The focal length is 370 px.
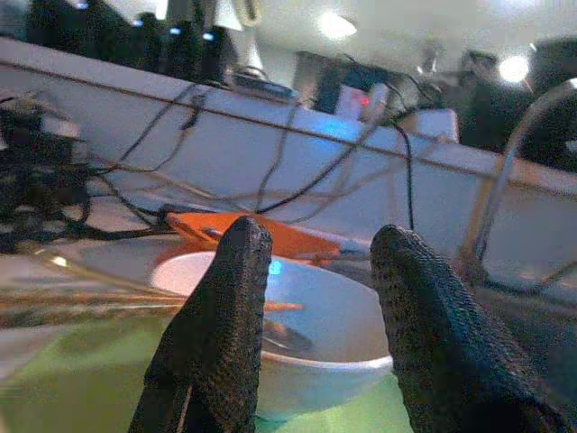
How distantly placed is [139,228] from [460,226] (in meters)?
0.52

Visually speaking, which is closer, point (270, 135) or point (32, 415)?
point (32, 415)

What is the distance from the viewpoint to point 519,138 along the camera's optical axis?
21.54 inches

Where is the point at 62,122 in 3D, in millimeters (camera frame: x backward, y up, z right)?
(-538, 144, -343)

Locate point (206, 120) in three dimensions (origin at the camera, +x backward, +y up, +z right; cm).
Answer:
(-59.8, 16.1, -14.1)

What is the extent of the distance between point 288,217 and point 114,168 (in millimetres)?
301

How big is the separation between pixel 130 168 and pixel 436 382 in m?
0.63

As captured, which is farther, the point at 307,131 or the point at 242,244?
the point at 307,131

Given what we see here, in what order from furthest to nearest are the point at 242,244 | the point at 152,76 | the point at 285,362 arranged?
the point at 152,76 → the point at 285,362 → the point at 242,244

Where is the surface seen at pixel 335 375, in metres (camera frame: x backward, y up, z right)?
(-0.156, -0.067, 0.018)

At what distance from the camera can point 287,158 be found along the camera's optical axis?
60.3cm

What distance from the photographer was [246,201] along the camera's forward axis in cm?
60.8

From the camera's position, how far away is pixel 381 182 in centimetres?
61.6

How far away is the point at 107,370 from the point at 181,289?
0.06m

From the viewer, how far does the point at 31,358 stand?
0.20m

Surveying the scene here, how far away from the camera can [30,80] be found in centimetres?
60.2

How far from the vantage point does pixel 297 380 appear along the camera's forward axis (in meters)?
0.16

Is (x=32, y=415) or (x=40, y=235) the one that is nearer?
(x=32, y=415)

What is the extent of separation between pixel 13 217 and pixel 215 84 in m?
0.34

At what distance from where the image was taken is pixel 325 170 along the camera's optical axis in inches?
23.69

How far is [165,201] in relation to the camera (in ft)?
1.98

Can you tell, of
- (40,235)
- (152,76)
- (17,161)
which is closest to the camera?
(40,235)

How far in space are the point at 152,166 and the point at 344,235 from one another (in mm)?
346
